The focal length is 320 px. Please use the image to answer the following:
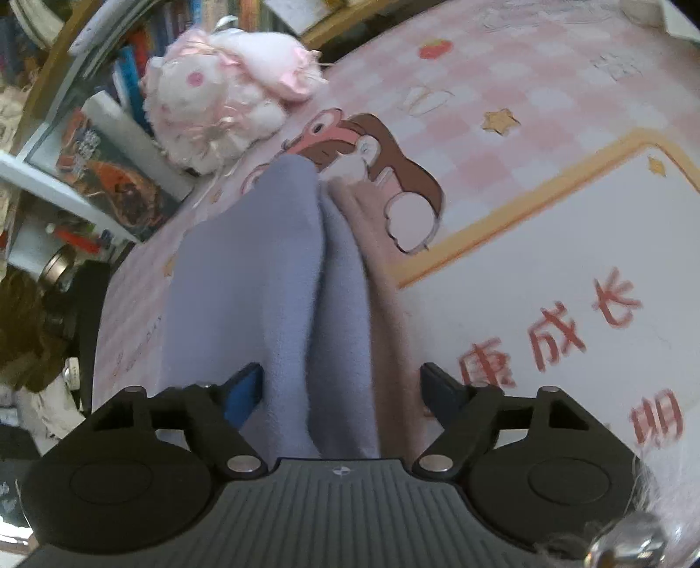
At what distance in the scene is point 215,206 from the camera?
1.214 ft

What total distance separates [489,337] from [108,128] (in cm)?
49.2

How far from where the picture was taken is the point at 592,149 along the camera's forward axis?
0.136 metres

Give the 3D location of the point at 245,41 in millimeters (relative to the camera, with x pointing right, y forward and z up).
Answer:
(-100, 265, 268)

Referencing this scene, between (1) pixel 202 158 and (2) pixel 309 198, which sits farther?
(1) pixel 202 158

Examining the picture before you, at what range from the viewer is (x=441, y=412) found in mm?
111

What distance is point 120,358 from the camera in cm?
42.4

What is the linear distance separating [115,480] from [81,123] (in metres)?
0.491

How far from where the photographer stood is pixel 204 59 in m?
0.261

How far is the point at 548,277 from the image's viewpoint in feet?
0.451

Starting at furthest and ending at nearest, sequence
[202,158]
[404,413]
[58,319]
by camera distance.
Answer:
[58,319] > [202,158] > [404,413]

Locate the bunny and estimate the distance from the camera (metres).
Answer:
(219, 100), 0.297 metres

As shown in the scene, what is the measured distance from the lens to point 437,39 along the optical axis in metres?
0.248

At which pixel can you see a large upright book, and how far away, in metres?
(109,174), 0.380 metres

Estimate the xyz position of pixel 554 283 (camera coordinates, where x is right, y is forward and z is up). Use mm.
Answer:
(106, 135, 4)

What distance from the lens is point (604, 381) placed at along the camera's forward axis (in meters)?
0.106

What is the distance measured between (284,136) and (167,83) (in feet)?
0.505

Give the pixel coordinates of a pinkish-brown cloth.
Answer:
[381,262]

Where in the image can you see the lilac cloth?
[244, 278]

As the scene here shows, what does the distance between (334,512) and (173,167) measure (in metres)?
0.486

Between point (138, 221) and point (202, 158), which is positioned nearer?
point (202, 158)
